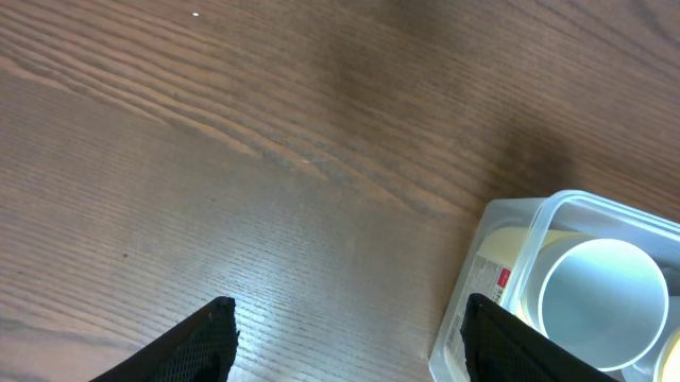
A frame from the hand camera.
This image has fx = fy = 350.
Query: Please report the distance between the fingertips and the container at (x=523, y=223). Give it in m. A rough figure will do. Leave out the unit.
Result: 0.18
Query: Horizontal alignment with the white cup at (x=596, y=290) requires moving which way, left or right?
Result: right
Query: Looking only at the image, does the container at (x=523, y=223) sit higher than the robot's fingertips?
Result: yes
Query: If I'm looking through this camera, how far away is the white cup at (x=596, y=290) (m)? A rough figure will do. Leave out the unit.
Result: 0.23
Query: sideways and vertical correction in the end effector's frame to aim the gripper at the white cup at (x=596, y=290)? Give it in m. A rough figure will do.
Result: right: 0.17, down: 0.09
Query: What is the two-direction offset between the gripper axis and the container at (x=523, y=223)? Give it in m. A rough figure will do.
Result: right: 0.12, down: 0.05
